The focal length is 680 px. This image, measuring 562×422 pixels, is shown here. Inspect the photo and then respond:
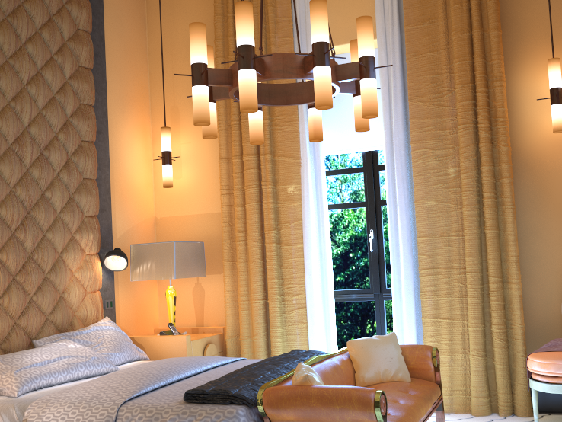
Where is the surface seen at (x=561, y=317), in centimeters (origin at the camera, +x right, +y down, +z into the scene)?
(207, 78, 487)

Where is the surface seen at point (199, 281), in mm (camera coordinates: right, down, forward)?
(-721, 629, 6062)

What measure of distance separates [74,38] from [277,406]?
349 cm

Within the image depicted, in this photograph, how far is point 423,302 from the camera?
203 inches

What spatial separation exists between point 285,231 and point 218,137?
39.6 inches

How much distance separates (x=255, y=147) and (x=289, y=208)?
0.60 meters

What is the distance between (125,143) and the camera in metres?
5.95

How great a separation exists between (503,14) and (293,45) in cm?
170

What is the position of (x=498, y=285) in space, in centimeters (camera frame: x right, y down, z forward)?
(159, 54, 485)

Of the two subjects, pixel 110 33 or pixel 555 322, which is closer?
pixel 555 322

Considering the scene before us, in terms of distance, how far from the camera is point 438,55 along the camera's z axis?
518cm

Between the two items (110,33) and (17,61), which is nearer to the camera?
(17,61)

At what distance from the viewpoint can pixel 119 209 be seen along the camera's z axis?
228 inches

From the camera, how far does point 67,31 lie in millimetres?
5241

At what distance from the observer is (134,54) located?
620 cm

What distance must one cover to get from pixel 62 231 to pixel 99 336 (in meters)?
0.81

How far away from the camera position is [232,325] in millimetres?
5713

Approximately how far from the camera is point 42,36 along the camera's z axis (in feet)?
16.5

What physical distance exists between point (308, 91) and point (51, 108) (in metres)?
2.08

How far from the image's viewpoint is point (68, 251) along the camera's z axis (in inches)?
199

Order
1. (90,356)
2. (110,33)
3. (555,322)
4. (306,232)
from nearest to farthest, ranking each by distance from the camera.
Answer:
(90,356) → (555,322) → (306,232) → (110,33)

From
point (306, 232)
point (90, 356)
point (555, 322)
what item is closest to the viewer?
point (90, 356)

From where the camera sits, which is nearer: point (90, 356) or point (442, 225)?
point (90, 356)
